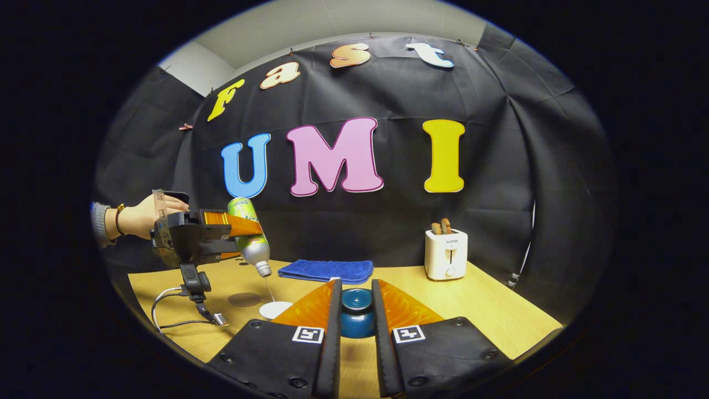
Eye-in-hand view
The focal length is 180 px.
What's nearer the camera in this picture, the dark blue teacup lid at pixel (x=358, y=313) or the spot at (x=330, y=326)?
the spot at (x=330, y=326)
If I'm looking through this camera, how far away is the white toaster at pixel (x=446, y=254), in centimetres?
45.6 cm
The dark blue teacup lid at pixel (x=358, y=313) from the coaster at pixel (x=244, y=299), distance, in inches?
18.5 in
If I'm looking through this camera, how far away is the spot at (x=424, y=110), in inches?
22.2 in
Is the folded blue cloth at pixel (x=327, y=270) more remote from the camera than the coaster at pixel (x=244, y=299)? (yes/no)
yes
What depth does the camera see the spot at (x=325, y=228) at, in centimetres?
71.4 cm
